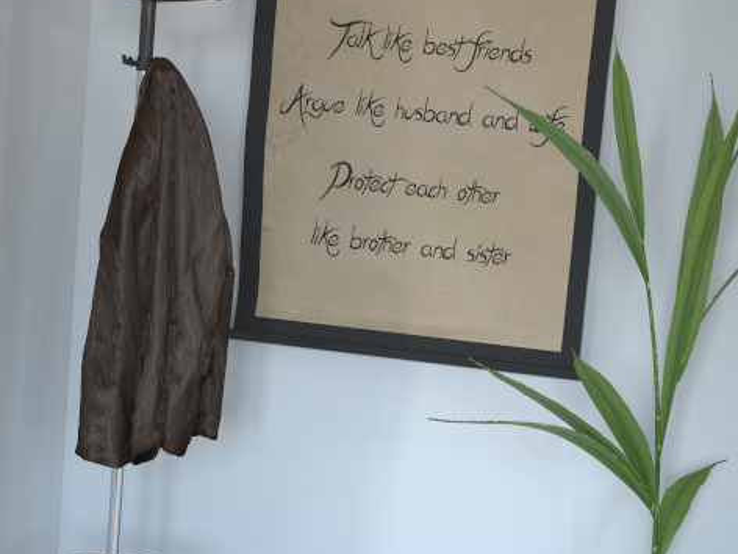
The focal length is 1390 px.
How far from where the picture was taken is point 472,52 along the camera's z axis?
113 inches

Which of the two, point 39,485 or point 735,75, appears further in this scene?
point 39,485

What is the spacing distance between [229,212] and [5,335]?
1.73ft

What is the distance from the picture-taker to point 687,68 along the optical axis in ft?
9.16

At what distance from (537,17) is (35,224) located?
1.12 m

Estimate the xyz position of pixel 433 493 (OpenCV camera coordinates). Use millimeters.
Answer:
(141, 470, 3001)

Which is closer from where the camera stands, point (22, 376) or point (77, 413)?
point (22, 376)

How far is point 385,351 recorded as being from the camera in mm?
2967

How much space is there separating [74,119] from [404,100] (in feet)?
2.39

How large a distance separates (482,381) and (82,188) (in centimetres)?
98

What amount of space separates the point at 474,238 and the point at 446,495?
562 mm

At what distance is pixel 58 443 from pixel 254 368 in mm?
480

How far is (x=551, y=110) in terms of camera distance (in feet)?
9.31

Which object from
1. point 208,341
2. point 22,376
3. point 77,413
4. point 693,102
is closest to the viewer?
point 208,341

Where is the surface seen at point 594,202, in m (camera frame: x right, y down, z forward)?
(0.47, -0.15, 2.83)

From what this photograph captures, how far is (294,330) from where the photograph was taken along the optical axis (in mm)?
3027

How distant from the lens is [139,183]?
2516mm

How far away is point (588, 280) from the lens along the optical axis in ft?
9.44

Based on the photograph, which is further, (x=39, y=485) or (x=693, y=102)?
(x=39, y=485)

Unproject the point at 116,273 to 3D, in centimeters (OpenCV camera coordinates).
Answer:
(-44, -1, 254)

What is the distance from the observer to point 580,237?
2.84m

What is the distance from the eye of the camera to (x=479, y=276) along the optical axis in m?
2.91

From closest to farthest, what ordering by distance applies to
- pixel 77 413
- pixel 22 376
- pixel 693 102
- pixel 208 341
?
pixel 208 341 < pixel 693 102 < pixel 22 376 < pixel 77 413
